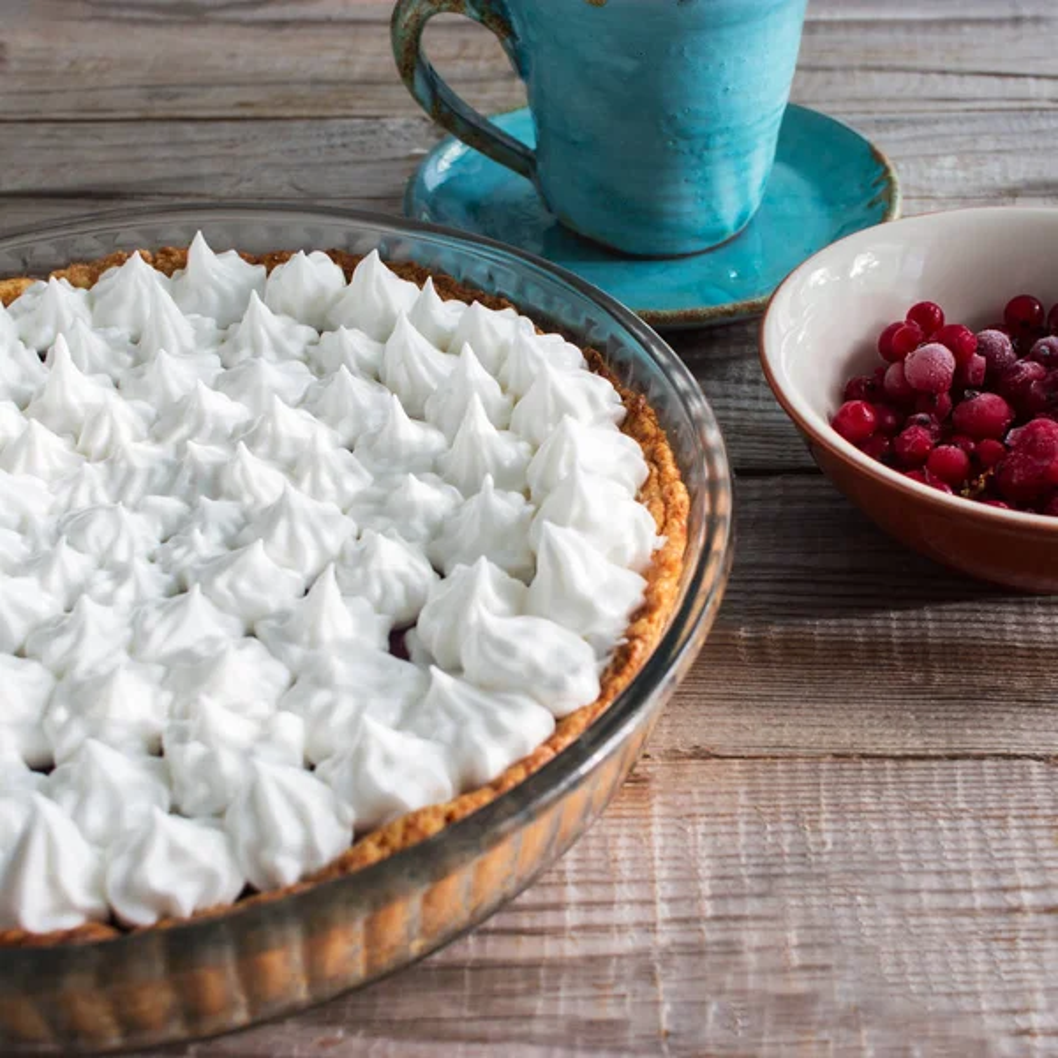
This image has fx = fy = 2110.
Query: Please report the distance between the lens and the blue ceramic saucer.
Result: 0.611 m
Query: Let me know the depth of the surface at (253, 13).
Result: 0.806 m
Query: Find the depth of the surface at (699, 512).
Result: 0.484 m
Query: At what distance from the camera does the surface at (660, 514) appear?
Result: 0.490 m
